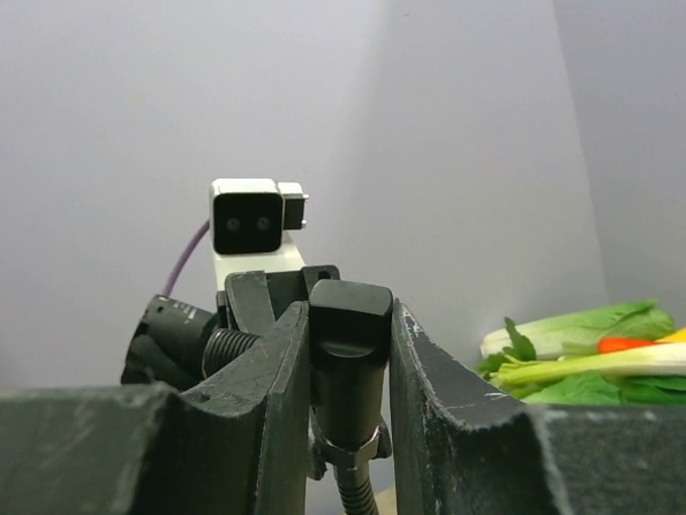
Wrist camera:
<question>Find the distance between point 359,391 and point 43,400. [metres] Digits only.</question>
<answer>0.111</answer>
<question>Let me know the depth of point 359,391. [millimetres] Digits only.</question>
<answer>138</answer>
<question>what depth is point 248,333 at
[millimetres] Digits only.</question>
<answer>227</answer>
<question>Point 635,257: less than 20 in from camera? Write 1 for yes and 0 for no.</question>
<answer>0</answer>
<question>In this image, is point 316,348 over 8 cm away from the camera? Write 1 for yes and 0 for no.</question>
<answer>1</answer>
